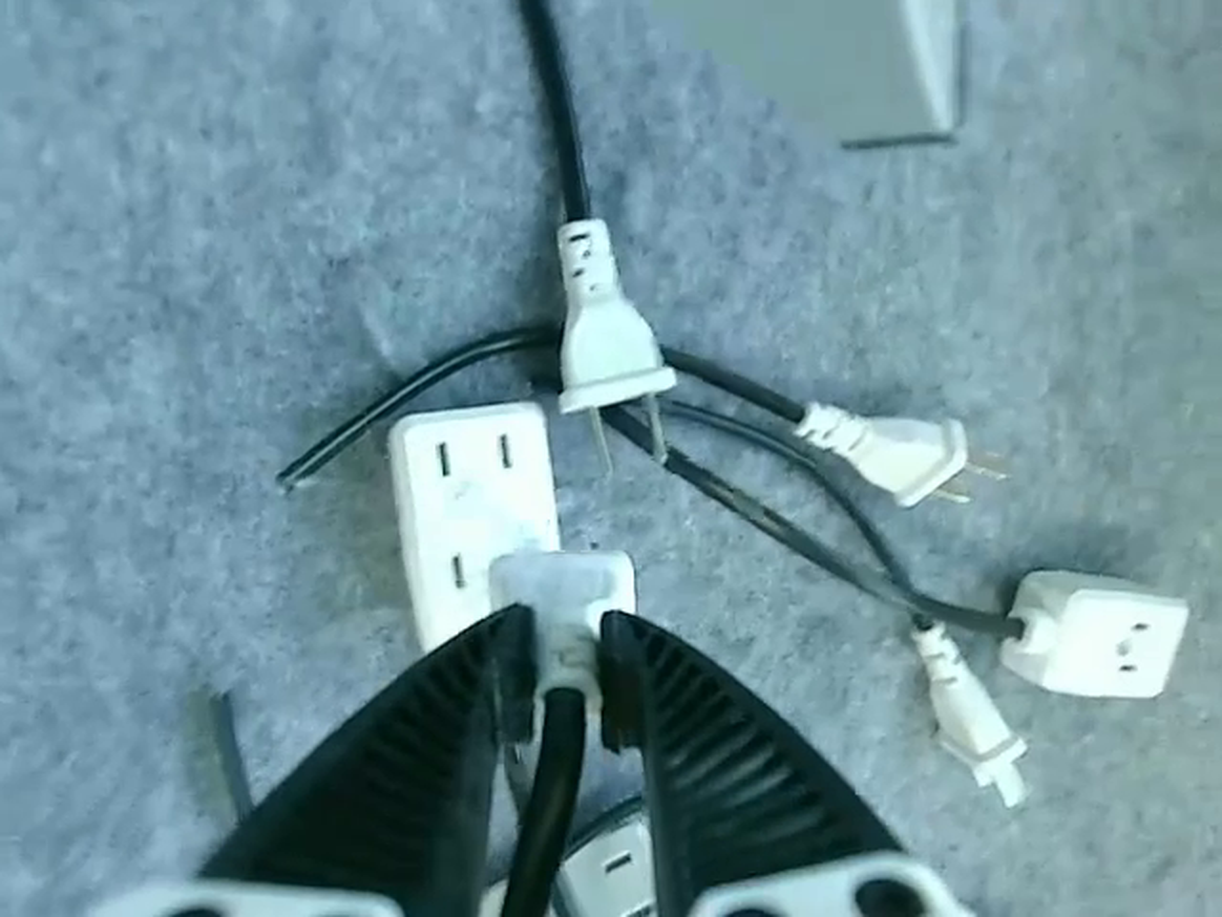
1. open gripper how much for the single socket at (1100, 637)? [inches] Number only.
1.3
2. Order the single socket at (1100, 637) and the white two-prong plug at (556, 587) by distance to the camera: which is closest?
white two-prong plug
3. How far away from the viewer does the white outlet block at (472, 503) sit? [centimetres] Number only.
16.7
